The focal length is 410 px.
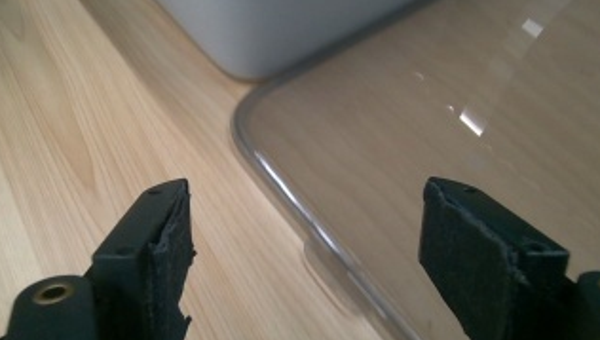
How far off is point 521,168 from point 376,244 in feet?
0.318

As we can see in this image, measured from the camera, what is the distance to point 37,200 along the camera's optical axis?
213 mm

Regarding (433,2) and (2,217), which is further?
(433,2)

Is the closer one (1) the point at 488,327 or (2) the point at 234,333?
(1) the point at 488,327

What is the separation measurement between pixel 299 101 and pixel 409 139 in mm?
69

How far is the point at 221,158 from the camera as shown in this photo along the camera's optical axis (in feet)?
0.766

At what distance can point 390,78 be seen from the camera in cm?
26.9

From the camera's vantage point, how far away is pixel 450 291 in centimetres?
8.6

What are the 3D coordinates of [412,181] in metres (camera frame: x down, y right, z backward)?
(0.006, 0.061, -0.230)

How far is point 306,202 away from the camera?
22.1cm

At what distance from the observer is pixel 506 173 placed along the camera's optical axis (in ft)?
0.774

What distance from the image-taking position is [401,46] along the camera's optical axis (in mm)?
284

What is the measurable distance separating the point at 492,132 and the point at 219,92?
166mm

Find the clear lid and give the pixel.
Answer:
(479, 151)

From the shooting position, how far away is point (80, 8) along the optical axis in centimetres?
29.6

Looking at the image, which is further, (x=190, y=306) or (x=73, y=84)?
(x=73, y=84)

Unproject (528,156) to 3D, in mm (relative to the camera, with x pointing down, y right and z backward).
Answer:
(-7, 129, -242)

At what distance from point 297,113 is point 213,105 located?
2.04 inches
